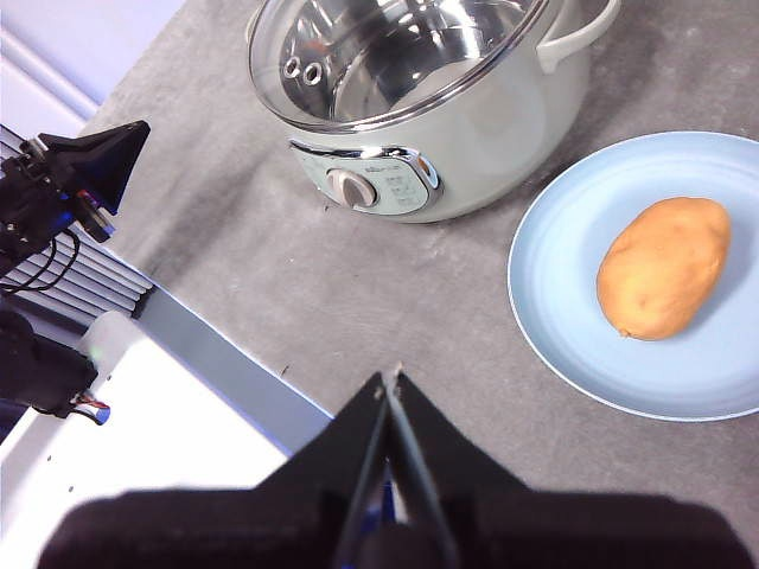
Whats the length of the potato
Roughly is fine.
0.09 m.

For the potato and the lid, which is farther from the camera?
The lid.

